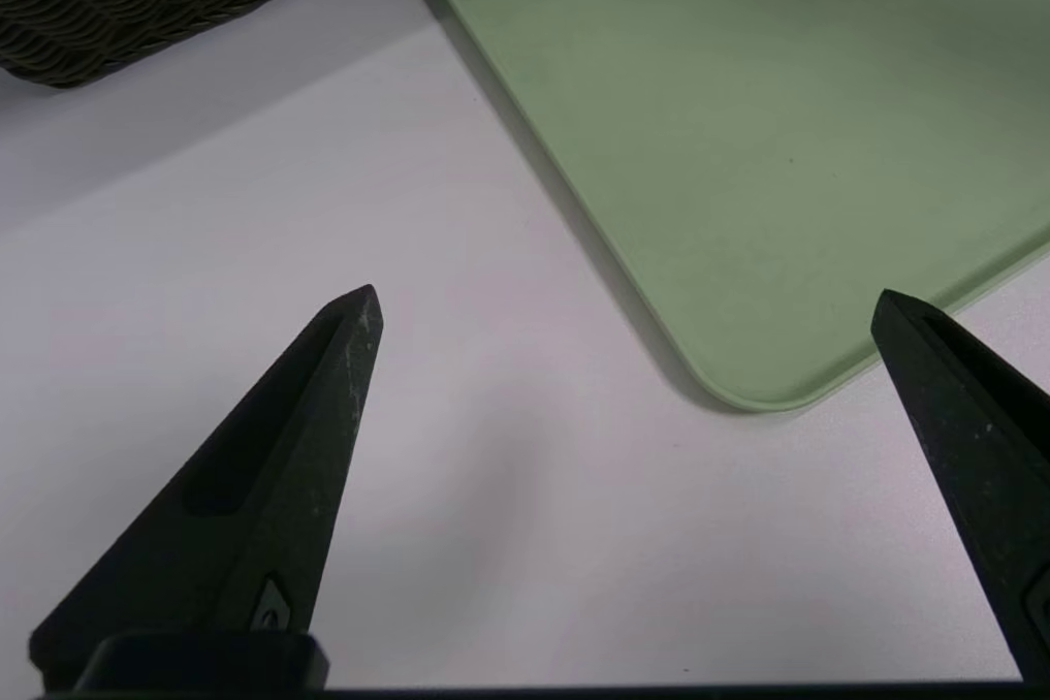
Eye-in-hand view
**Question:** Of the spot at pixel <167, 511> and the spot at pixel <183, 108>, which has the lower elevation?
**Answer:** The spot at pixel <183, 108> is lower.

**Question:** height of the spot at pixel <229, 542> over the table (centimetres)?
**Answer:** It's 18 cm up.

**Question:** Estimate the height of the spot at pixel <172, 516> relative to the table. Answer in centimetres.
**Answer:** Its height is 18 cm.

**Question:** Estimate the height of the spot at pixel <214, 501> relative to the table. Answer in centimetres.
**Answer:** It's 17 cm up.

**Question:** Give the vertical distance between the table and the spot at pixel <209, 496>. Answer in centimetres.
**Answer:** Its height is 17 cm.

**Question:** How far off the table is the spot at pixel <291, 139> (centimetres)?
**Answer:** Its height is 0 cm.

